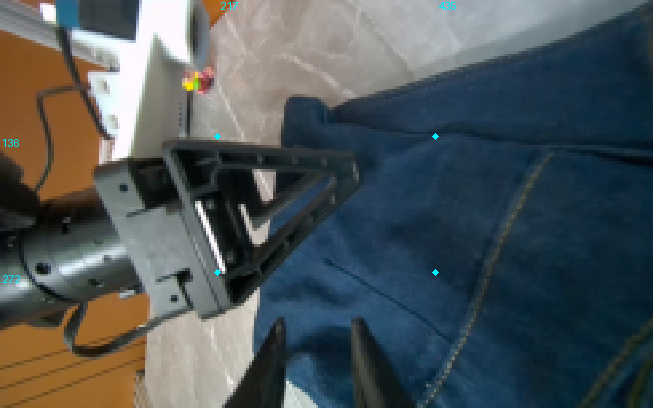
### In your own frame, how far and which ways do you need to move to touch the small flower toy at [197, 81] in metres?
left 0.19 m, up 0.08 m and forward 0.35 m

